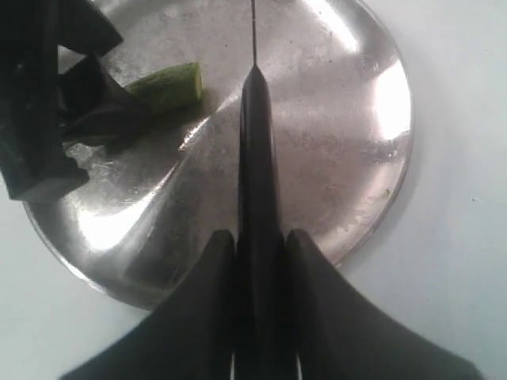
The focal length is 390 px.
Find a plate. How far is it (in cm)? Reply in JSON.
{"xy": [349, 119], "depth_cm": 26.5}
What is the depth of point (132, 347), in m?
0.066
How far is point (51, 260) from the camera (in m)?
0.244
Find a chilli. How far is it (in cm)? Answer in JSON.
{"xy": [168, 85], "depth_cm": 26.1}
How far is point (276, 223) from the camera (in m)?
0.121
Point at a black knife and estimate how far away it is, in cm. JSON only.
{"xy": [257, 158], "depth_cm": 13.4}
